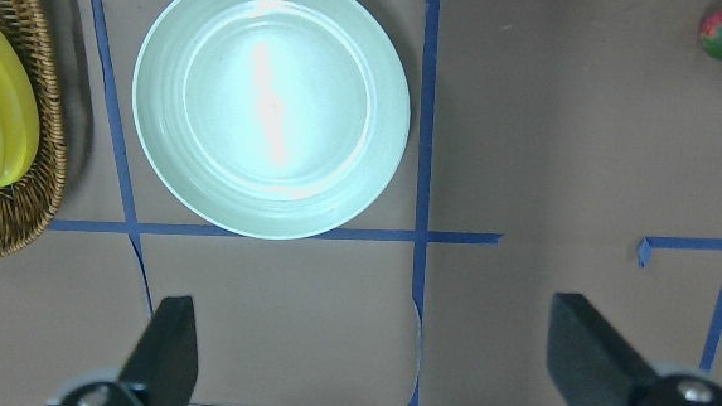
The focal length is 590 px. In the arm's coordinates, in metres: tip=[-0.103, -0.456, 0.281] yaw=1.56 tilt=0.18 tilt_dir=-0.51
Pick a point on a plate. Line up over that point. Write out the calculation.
Plate: at (271, 105)
Where the gripper would land: (386, 84)
Error right in the picture ≈ -0.083 m
Error up in the picture ≈ -0.019 m
Picture right, in the arm's axes = (cos(yaw), sin(yaw)) = (cos(1.56), sin(1.56)) = (0.011, 1.000)
Picture up, in the arm's axes = (-sin(yaw), cos(yaw)) = (-1.000, 0.011)
Move = error right * picture right + error up * picture up = -0.083 * (0.011, 1.000) + (-0.019) * (-1.000, 0.011) = (0.018, -0.083) m
Target = tip + move = (-0.103, -0.456) + (0.018, -0.083) = (-0.085, -0.539) m
Distance to move = sqrt(0.018^2 + (-0.083)^2) = 0.085 m
Lined up already (within 0.02 m)? 0.085 >= 0.02, so no
